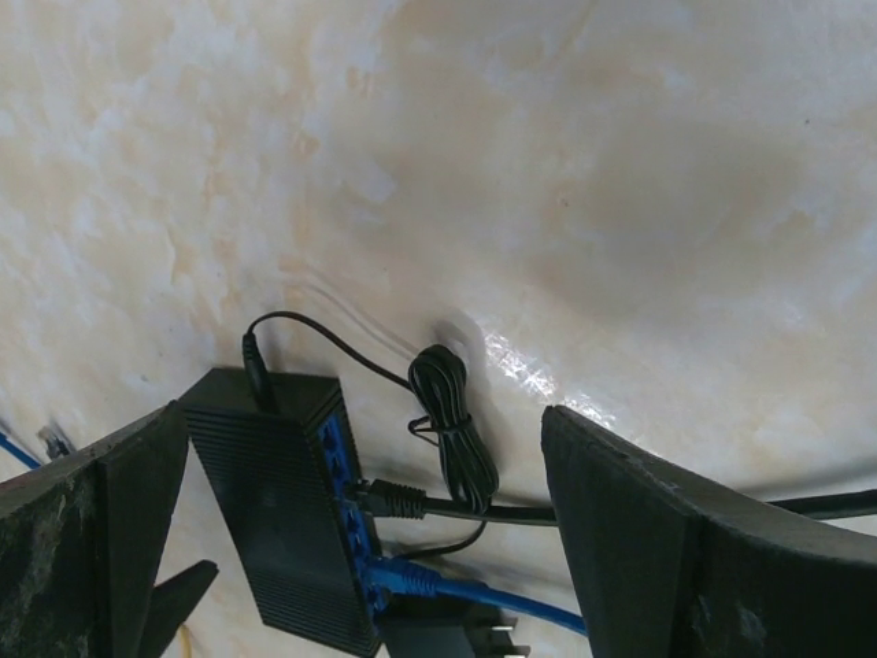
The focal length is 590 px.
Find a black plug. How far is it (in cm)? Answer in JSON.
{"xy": [436, 627], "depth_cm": 24.3}
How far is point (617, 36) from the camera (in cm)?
13.9
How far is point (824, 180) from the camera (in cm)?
13.4
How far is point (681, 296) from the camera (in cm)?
16.1
